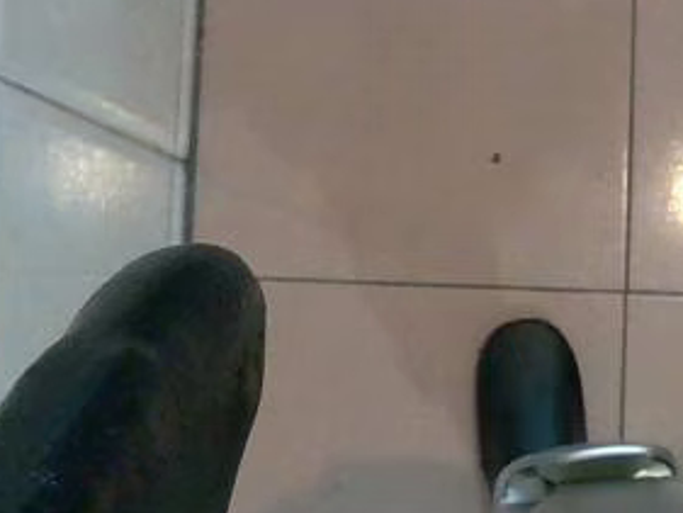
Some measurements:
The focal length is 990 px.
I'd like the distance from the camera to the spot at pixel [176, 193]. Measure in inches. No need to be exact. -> That's 27 in.
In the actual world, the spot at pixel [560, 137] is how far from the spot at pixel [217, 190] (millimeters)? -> approx 229 mm
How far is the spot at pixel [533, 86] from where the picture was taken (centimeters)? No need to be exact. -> 64 cm.
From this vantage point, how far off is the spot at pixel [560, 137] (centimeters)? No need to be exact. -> The depth is 63 cm.
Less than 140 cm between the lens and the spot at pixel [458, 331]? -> Yes
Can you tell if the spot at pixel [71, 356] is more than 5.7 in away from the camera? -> No
